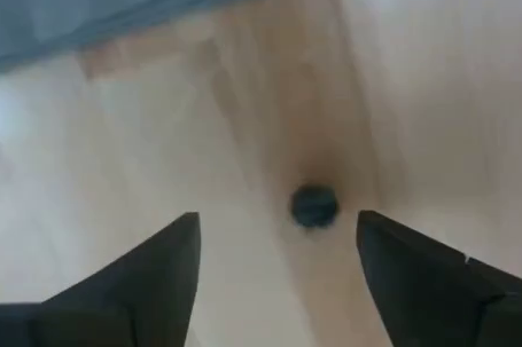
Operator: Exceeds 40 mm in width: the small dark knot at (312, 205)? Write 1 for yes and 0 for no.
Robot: 0
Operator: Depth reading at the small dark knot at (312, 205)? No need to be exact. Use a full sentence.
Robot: The small dark knot at (312, 205) sits 120 mm from the camera.
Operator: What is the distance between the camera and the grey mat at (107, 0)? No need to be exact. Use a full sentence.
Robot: Measured from the camera, the grey mat at (107, 0) is 104 mm away.
